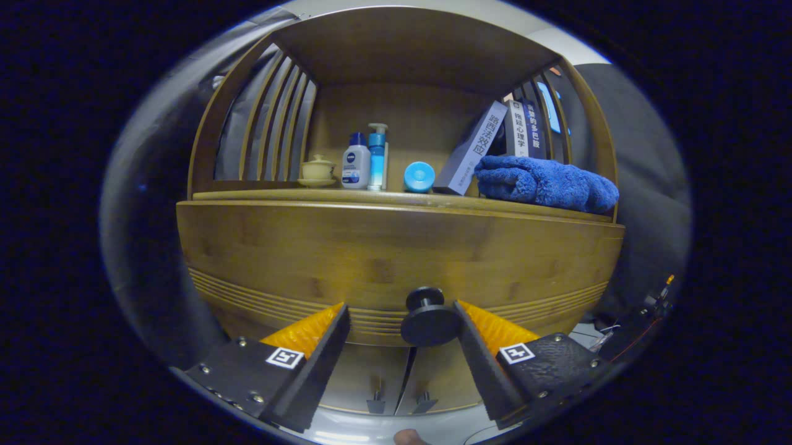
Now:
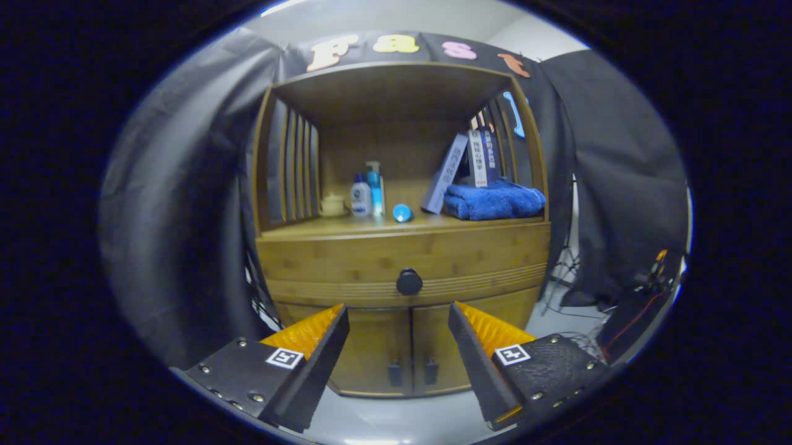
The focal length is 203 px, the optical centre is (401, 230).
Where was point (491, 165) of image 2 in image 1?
[535, 145]
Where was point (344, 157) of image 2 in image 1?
[344, 119]
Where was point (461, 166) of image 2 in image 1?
[496, 140]
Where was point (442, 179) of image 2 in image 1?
[472, 150]
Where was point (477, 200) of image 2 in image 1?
[550, 173]
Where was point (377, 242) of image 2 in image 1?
[368, 223]
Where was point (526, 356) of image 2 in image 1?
on the gripper
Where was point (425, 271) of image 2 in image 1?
[455, 290]
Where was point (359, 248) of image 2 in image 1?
[328, 232]
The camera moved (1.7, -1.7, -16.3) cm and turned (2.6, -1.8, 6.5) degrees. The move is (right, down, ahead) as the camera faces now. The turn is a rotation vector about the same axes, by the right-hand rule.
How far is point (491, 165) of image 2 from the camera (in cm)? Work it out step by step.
In image 1: (535, 145)
Lens distortion: too large to triangulate
Depth ≈ 46.5 cm
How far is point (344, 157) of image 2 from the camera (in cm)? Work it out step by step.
In image 1: (344, 119)
Lens distortion: too large to triangulate
Depth ≈ 62.4 cm
